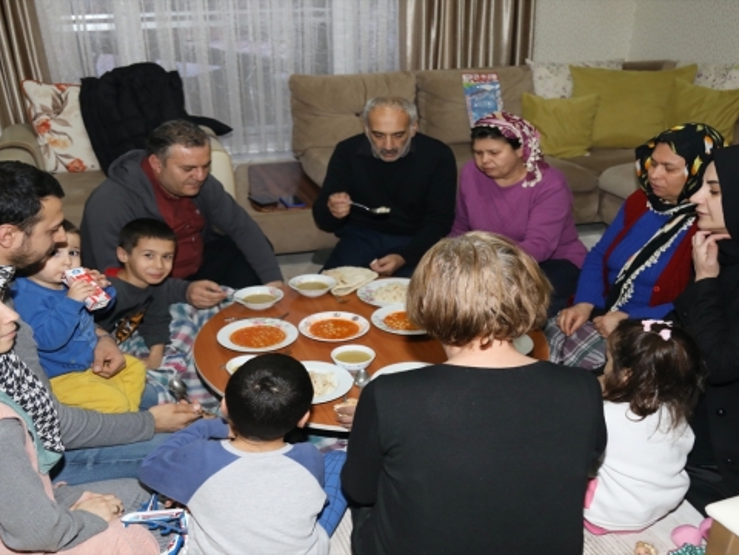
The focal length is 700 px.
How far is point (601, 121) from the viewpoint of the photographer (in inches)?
200

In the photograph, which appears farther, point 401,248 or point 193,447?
point 401,248

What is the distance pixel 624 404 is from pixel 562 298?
4.06ft

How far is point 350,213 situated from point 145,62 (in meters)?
2.19

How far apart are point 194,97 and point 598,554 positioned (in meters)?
4.38

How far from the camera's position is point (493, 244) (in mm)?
1494

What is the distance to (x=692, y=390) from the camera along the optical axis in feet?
6.63

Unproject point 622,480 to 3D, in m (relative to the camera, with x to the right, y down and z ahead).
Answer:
(0.73, 0.58, 2.03)

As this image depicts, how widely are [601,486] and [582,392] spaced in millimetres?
865

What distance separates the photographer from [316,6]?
5.27 m

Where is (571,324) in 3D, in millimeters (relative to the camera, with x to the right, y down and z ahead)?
(815, 189, 2840)

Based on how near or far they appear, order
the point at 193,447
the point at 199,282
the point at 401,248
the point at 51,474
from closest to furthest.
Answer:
the point at 193,447, the point at 51,474, the point at 199,282, the point at 401,248

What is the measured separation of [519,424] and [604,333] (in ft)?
4.90

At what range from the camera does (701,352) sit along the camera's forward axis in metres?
2.12

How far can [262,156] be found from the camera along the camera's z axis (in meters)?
5.65

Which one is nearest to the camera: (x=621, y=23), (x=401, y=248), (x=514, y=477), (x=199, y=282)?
(x=514, y=477)

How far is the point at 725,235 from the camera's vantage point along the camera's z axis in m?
2.29

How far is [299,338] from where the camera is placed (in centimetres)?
247

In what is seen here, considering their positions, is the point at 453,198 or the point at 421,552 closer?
the point at 421,552

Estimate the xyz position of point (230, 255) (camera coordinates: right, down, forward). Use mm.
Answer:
(-698, -112, 3462)

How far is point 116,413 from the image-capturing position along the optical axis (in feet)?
7.04

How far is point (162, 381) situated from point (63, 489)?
0.69 meters

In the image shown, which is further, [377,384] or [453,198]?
[453,198]
